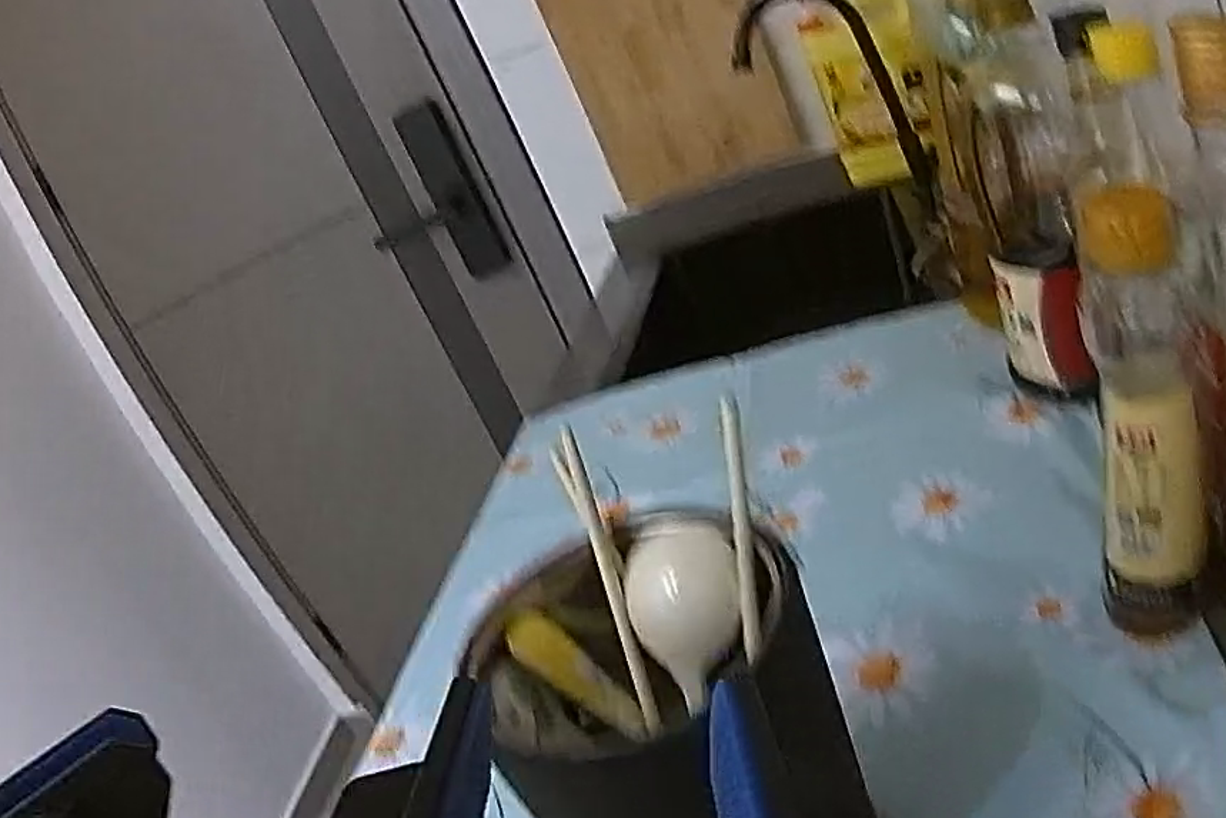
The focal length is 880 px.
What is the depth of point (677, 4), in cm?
98.7
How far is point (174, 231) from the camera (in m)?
1.342
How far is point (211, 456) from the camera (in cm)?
161.2
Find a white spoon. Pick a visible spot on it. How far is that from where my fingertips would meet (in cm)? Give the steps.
Where the fingertips would meet: at (601, 728), depth ≈ 12.9 cm
White spoon: at (678, 567), depth ≈ 27.7 cm
Forward = object depth - fingertip depth = 27.7 - 12.9 = 14.8 cm
Right of the fingertips ≈ 2.6 cm
Down from the fingertips ≈ -1.1 cm
Total distance = √(forward² + right² + down²) = √(14.8² + 2.6² + (-1.1)²) = 15.1 cm
